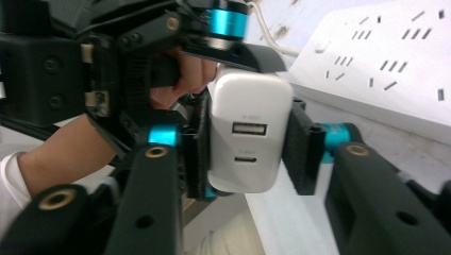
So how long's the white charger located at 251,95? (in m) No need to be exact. I'd guess 0.05 meters.
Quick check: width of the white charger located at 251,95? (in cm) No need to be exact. Looks like 3 centimeters.
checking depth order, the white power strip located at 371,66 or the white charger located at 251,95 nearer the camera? The white charger is closer.
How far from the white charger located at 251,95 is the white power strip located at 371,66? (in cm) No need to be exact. roughly 13 centimeters
